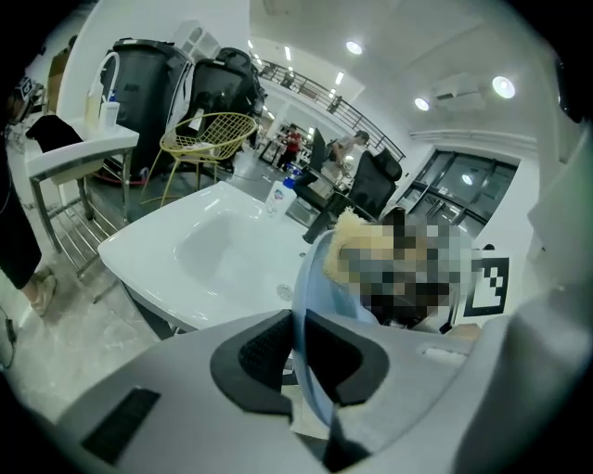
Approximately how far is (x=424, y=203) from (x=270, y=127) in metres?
5.780

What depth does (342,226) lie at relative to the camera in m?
0.173

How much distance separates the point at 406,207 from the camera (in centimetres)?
406.4

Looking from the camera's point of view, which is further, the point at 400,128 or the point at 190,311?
the point at 400,128

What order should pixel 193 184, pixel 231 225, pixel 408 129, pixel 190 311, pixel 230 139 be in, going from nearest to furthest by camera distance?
1. pixel 190 311
2. pixel 231 225
3. pixel 230 139
4. pixel 193 184
5. pixel 408 129

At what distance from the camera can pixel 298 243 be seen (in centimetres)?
42.5

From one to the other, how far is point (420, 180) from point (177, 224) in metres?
6.327

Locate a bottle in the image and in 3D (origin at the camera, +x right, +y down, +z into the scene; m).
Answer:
[279,198], at (-0.045, -0.105, 0.368)

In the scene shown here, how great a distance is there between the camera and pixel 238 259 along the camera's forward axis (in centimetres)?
37.3

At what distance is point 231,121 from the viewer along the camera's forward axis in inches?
29.11

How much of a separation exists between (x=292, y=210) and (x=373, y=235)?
196.3 centimetres

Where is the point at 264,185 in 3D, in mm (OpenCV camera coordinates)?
(-555, -893, 2298)

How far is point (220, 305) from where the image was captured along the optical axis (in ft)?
0.568

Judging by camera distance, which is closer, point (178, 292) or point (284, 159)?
point (178, 292)

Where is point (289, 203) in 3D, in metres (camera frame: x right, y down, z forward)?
(-0.020, -0.091, 0.378)

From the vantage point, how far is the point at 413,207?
3.832 metres

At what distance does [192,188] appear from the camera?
44.35 inches

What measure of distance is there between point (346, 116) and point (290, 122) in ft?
6.979
